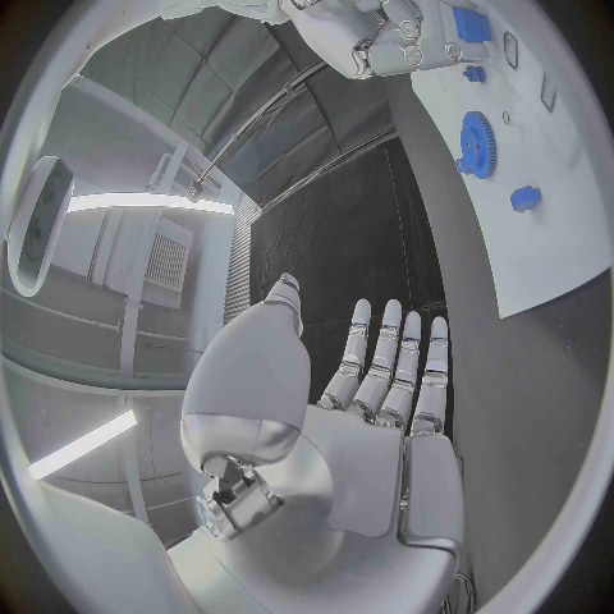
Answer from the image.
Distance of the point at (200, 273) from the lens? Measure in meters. 1.974 m
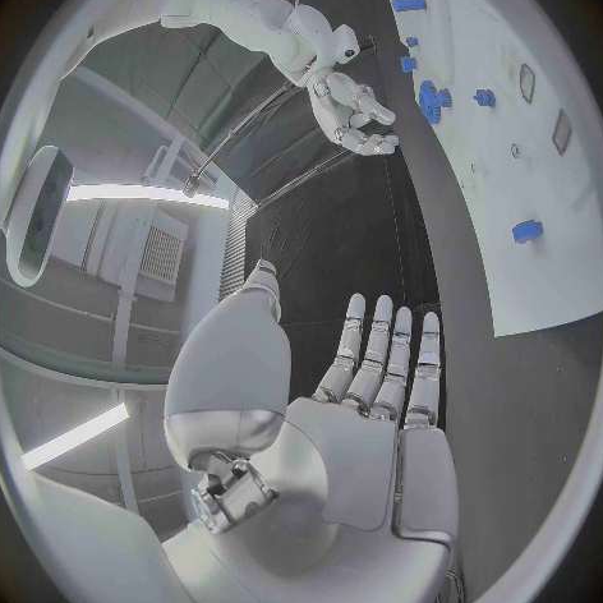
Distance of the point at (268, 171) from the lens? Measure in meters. 1.214 m
